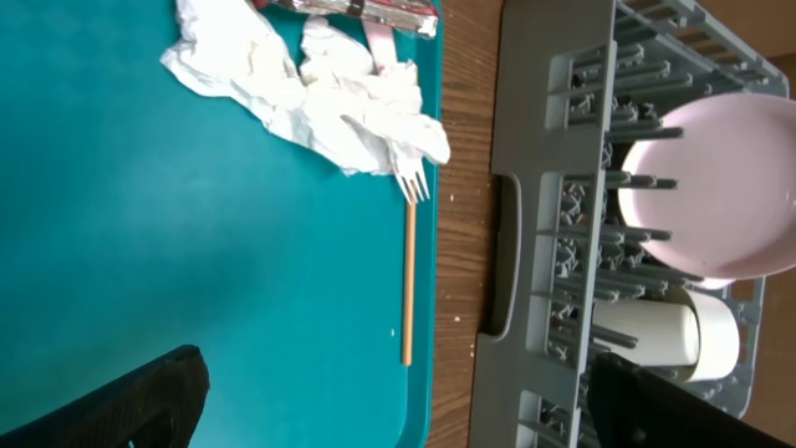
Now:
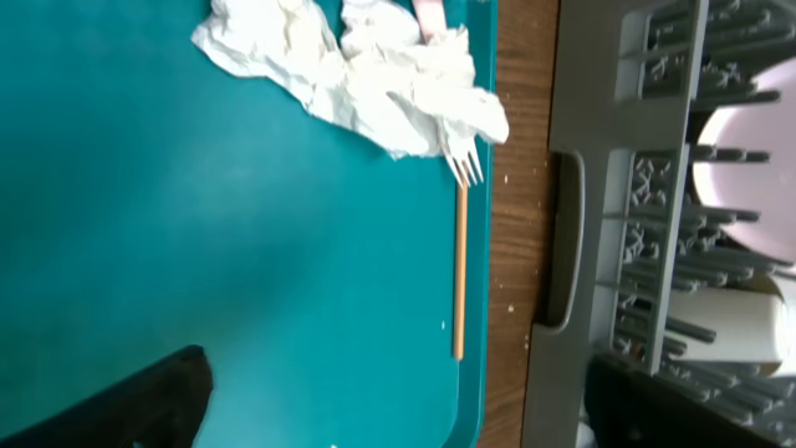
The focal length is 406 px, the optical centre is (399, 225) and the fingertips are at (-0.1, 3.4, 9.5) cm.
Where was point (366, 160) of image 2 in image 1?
[322, 176]
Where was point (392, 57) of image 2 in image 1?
[346, 85]
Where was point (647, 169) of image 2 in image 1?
[578, 193]
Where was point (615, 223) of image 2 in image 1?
[546, 239]
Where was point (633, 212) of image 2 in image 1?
[564, 229]
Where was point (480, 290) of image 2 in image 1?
[427, 299]
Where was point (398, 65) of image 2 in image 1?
[352, 92]
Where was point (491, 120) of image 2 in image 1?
[436, 143]
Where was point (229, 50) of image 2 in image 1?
[196, 72]
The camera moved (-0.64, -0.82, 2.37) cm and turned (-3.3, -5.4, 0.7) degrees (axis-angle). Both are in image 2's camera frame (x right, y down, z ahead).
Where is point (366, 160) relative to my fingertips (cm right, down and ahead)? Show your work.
In image 1: (322, 176)
Lens distortion: small
Without the rotation = (322, 176) rotated by (3.3, 5.4, -0.7) degrees = (360, 154)
Disparity in x = 360 - 366 = -6 px, too small to triangulate
Depth ~ 25.6 cm
Right of the camera = (x - centre x) * depth / focal length = (366 - 399) * 25.6 / 406 = -2.1 cm
Down from the camera = (y - centre y) * depth / focal length = (160 - 225) * 25.6 / 406 = -4.1 cm
From the fingertips = (right, down, depth) - fingertips = (-2.1, -4.1, 25.6) - (-0.1, 3.4, 9.5) = (-2.0, -7.5, 16.1) cm
Between the fingers? no
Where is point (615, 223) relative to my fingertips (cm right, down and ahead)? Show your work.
In image 1: (546, 239)
Lens distortion: small
Without the rotation = (546, 239) rotated by (3.3, 5.4, -0.7) degrees = (591, 214)
Disparity in x = 591 - 615 = -24 px
Pixels from centre = 591 - 399 = 192 px
Depth = (focal length * move right - pixels from centre * move ahead) / disparity = (406 * (-0.64) - 192 * 2.37) / (-24) = (-259.84 - 455.04) / (-24) = -714.88 / (-24) = 29.8 cm
Right of the camera ~ 16.0 cm
Down from the camera ~ -0.1 cm
From the fingertips = (right, down, depth) - fingertips = (16.0, -0.1, 29.8) - (-0.1, 3.4, 9.5) = (16.1, -3.5, 20.3) cm
Between the fingers? no
